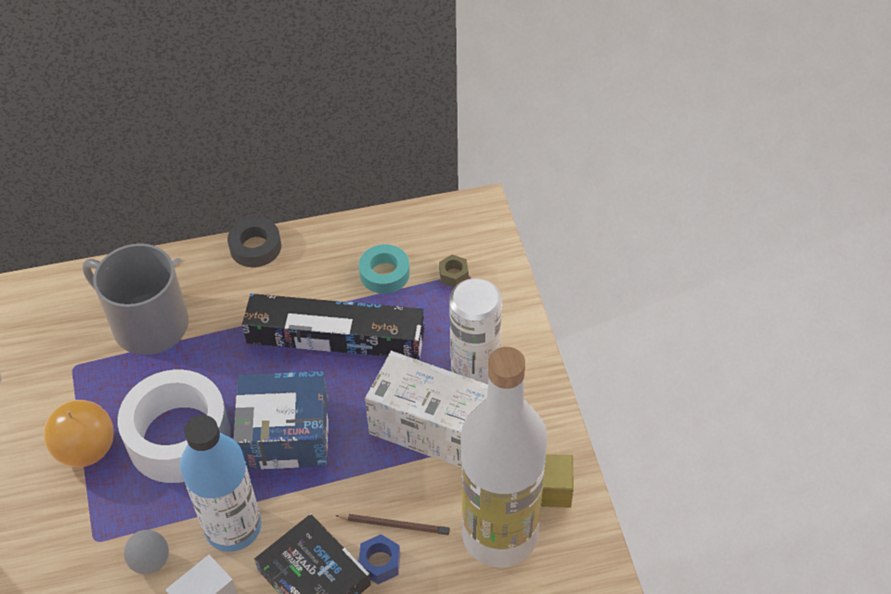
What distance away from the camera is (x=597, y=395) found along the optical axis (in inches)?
92.31

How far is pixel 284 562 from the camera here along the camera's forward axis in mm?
1199

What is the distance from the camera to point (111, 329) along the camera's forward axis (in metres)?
1.37

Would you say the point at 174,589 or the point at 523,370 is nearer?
the point at 523,370

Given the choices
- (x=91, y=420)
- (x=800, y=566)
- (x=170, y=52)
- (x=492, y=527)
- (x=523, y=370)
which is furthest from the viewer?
(x=800, y=566)

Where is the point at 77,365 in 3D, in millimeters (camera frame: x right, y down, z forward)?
(-406, 75, 1376)

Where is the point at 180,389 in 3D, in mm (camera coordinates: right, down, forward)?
(-279, 97, 1313)

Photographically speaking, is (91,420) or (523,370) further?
(91,420)

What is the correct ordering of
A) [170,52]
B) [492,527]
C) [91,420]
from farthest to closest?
1. [170,52]
2. [91,420]
3. [492,527]

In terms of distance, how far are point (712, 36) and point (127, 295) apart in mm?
1926

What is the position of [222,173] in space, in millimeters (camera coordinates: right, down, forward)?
(-324, -180, 1811)

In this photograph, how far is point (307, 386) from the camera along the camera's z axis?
4.224 feet

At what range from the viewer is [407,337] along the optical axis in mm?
1345

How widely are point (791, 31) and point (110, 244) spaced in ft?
5.89

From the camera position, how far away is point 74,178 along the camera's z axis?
5.754 ft

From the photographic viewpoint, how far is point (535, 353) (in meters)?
1.38

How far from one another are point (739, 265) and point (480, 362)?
1.35 meters

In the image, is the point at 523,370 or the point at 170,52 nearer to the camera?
the point at 523,370

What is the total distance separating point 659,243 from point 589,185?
0.21 metres

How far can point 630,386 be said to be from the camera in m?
2.36

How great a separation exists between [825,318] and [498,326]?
1357mm

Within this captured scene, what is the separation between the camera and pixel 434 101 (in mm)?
1795

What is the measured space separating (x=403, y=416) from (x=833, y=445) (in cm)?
127.1
